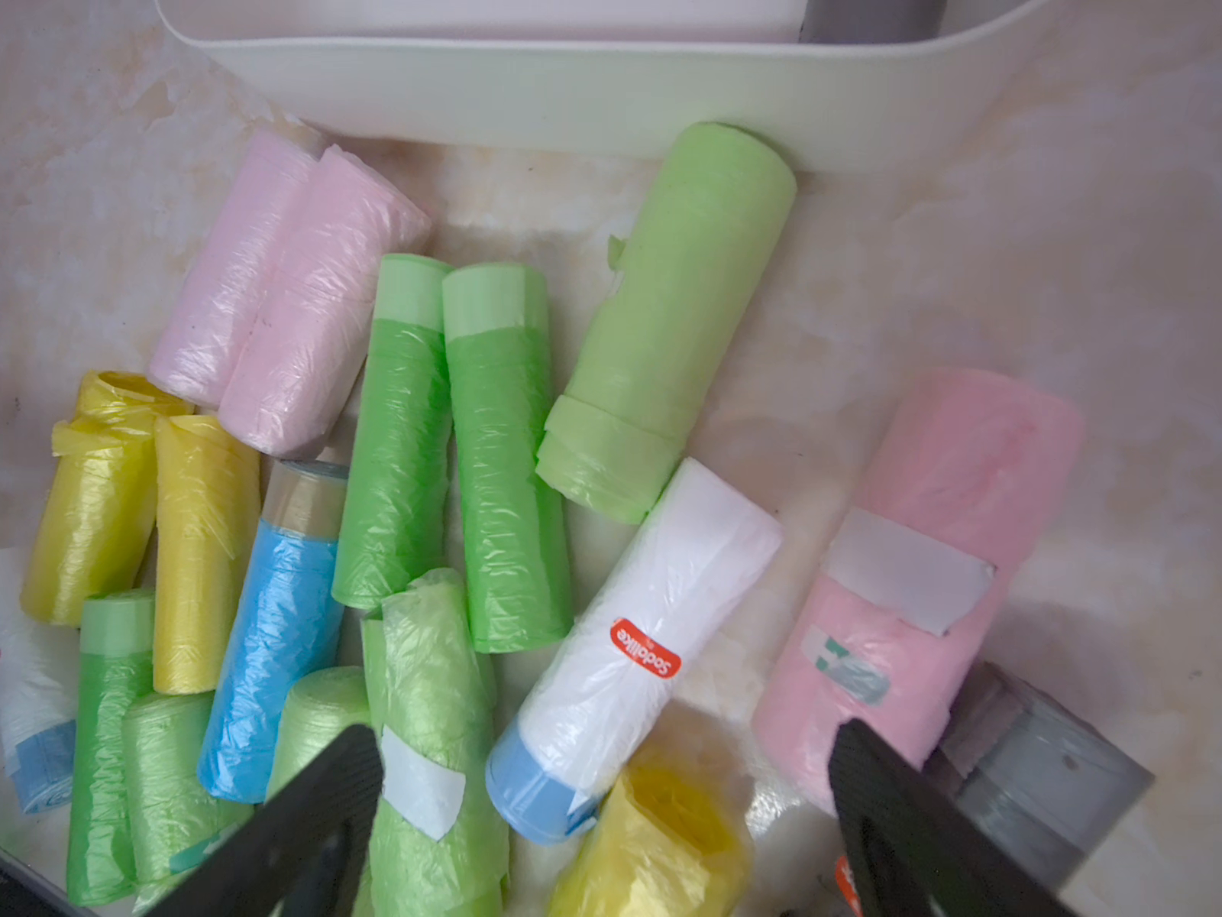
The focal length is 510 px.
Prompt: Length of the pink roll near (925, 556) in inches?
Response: 5.1 inches.

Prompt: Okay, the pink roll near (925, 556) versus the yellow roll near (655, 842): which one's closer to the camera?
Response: The pink roll.

